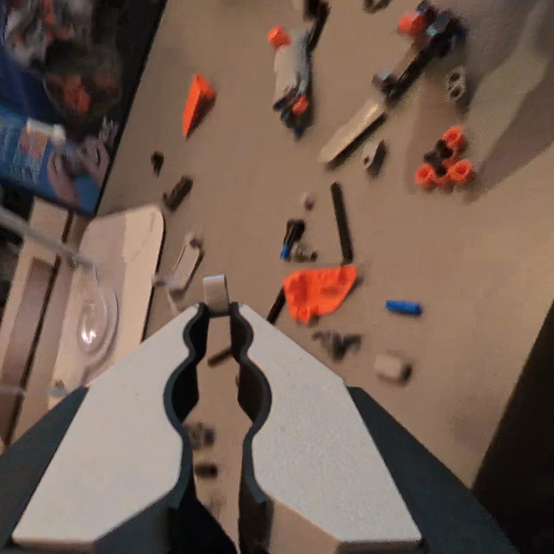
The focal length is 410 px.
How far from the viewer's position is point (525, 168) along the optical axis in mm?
195

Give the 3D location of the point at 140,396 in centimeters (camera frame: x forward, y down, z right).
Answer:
(8.5, 2.7, -3.1)

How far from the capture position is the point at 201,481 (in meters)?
0.25

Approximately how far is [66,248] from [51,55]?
0.575ft

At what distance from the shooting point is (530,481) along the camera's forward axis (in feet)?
0.45

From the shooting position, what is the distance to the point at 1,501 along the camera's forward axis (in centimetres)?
5.7

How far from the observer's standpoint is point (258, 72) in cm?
33.1

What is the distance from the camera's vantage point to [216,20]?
38.9cm

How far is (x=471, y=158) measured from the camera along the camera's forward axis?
0.21m

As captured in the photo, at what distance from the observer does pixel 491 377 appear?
0.567ft

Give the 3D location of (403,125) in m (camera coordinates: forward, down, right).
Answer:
(0.239, -0.073, 0.061)

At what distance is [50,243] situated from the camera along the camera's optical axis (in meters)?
0.38

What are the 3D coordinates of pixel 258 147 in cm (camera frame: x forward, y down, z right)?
(30.7, -8.5, -1.7)
